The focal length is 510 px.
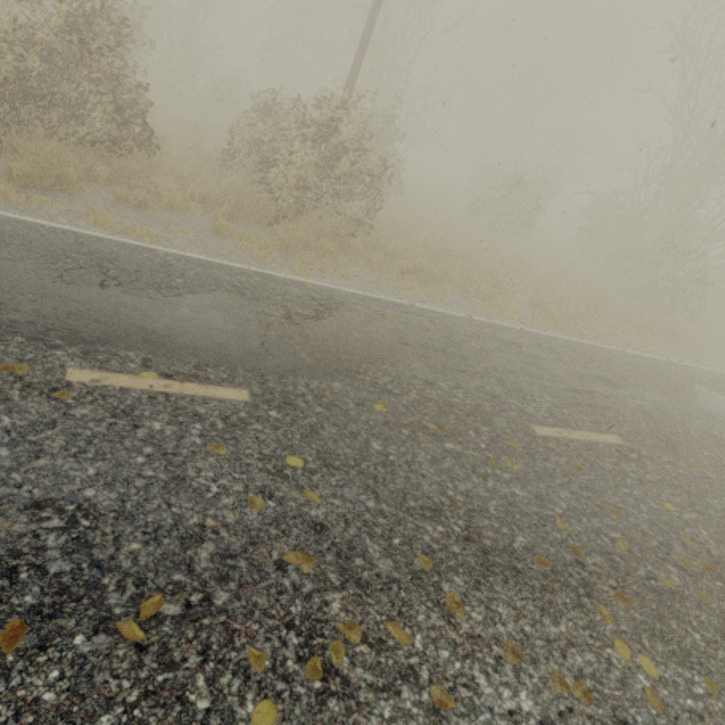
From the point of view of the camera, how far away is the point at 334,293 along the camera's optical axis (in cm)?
809

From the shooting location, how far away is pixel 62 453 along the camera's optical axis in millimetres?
3238

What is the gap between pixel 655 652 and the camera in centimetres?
403

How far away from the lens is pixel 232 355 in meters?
5.08

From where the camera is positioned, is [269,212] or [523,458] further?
[269,212]

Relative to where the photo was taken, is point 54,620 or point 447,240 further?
point 447,240

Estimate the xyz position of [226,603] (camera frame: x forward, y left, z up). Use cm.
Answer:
(292, 77, -132)

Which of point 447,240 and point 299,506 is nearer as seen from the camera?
point 299,506

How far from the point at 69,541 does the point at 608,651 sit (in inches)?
140

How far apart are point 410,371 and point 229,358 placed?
7.77ft

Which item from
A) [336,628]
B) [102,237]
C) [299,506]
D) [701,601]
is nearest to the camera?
[336,628]

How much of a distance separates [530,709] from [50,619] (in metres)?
2.65

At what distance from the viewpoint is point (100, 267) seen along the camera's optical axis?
5691mm

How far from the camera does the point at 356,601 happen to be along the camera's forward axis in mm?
3296

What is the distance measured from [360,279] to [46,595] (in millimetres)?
8018

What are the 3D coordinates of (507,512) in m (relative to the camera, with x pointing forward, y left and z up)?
(4.67, -1.22, -1.26)

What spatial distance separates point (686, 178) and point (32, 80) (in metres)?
19.9

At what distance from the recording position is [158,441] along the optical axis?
3.68 metres

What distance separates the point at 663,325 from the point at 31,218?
1622cm

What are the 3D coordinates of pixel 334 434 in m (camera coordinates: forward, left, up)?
(4.61, 0.27, -0.62)

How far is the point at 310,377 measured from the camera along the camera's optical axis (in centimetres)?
530

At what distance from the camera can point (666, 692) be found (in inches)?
149

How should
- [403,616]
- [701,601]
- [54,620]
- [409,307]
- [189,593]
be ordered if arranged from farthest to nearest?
[409,307] → [701,601] → [403,616] → [189,593] → [54,620]
